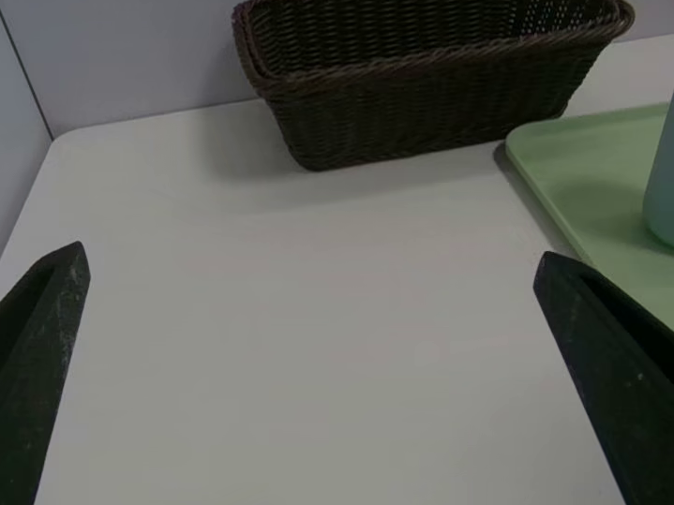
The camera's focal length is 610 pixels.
depth at the point at (224, 339) ... 0.382 m.
relative depth the point at (334, 249) wrt the point at (192, 440) ... 0.122 m.
Distance (the point at (80, 427), the point at (334, 249)) ... 0.211 m.
camera range to the point at (80, 427) ... 0.333 m.
